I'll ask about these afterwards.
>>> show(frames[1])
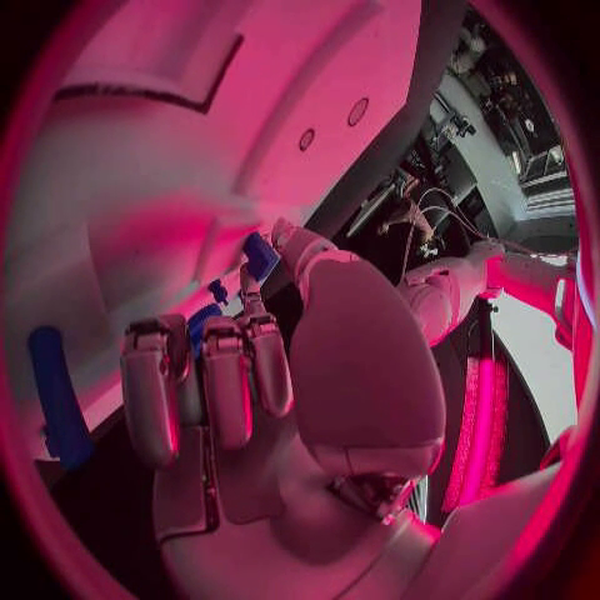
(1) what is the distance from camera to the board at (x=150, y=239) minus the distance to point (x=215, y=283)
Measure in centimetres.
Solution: Around -8.8 centimeters.
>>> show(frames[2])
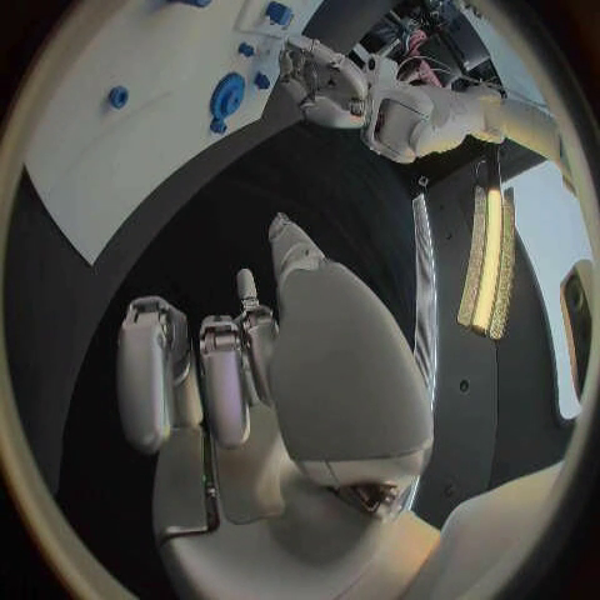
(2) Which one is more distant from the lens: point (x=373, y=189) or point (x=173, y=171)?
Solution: Point (x=373, y=189).
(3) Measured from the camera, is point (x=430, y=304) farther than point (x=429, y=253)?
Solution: Nope.
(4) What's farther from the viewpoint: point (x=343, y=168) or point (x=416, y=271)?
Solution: Point (x=416, y=271).
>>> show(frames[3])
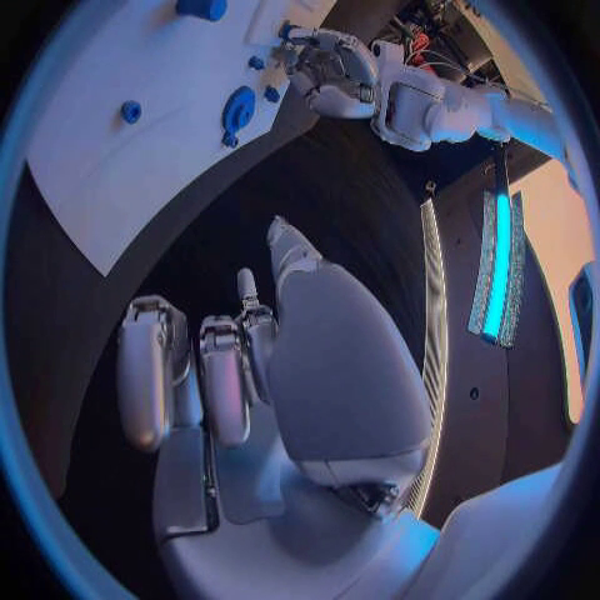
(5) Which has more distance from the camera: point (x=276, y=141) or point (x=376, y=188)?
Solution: Point (x=376, y=188).
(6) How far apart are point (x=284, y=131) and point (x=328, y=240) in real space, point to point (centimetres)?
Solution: Around 58.0 centimeters.
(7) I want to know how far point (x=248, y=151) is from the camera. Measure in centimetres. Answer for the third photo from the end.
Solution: Around 6.9 centimeters.
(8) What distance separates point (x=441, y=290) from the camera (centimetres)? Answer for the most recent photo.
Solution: Around 124.4 centimeters.
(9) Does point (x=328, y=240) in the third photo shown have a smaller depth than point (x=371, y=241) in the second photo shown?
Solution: Yep.
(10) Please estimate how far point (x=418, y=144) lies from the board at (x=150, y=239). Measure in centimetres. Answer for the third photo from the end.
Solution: Around 65.2 centimeters.
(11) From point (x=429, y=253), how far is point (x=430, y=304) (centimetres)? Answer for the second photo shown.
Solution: Around 53.2 centimeters.
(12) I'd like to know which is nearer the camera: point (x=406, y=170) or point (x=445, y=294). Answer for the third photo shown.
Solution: Point (x=445, y=294).
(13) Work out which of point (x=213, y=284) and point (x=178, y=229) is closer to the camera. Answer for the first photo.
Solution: Point (x=178, y=229).
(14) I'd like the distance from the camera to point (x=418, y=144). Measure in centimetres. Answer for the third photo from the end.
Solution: Around 35.7 centimeters.
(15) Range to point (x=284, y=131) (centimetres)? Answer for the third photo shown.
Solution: Around 39.6 centimeters.
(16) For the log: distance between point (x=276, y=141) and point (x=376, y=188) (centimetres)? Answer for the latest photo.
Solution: Around 136.8 centimeters.
